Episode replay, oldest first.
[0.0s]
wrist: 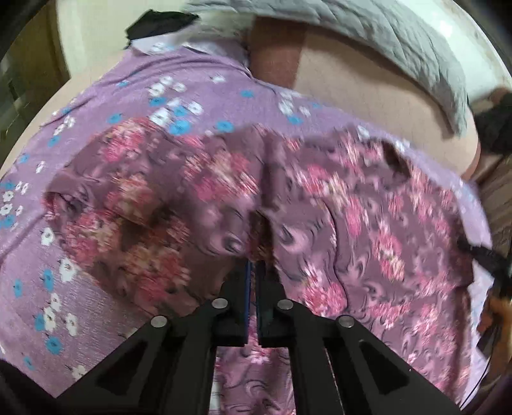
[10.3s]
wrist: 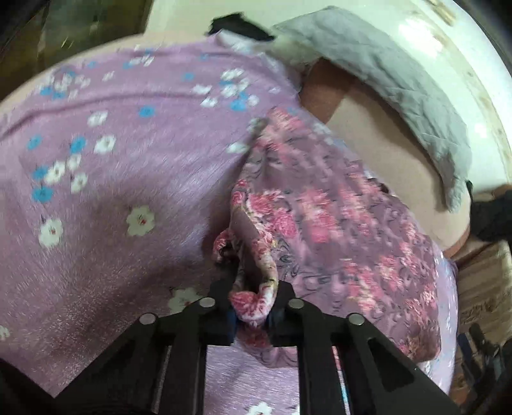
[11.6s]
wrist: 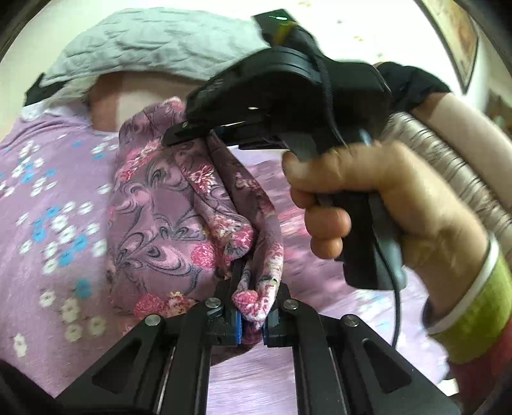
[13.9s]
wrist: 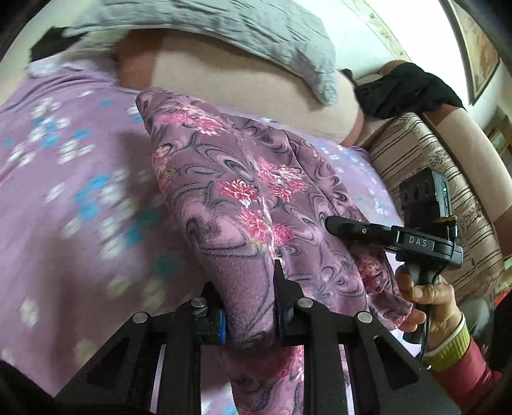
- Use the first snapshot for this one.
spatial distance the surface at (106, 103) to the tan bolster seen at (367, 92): 464 millimeters
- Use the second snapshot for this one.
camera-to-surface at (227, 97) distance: 268 millimeters
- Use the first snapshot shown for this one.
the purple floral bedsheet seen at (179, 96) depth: 232 millimeters
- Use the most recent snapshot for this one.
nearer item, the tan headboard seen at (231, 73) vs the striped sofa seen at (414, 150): the tan headboard
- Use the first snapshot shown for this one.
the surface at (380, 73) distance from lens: 245 millimeters
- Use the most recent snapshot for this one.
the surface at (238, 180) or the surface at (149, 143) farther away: the surface at (149, 143)
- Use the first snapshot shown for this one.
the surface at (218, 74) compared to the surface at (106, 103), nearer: the surface at (106, 103)
